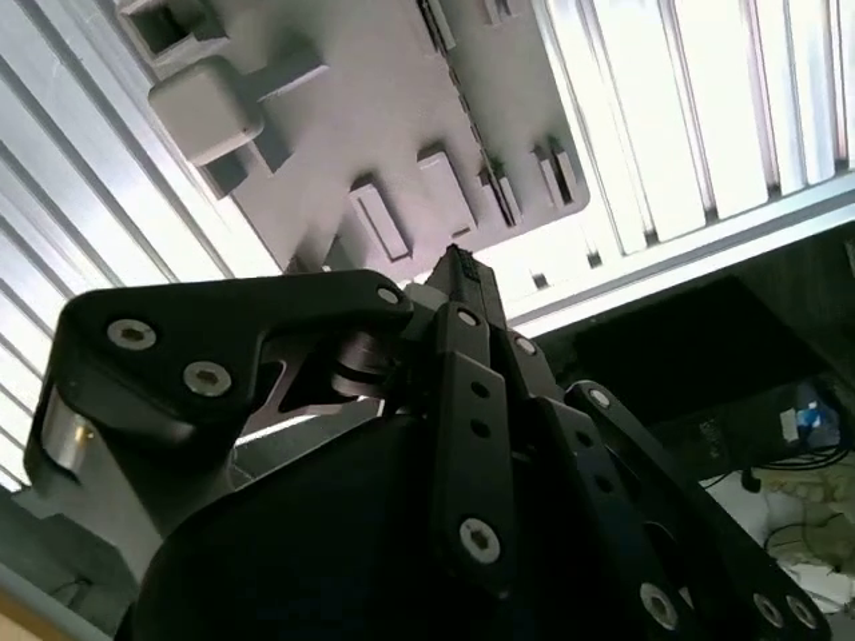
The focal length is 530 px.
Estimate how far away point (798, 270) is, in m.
1.19
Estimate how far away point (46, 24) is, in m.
0.30
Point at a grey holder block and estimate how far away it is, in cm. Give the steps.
Pixel: (182, 32)
Opposite edges: (126, 33), (225, 33)
Apparent span = 225 - 126 = 99 px
True span ≈ 4.9 cm
Depth = focal length * true span / apparent span = 530 * 4.9 / 99 = 26.2 cm
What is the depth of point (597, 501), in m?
0.08
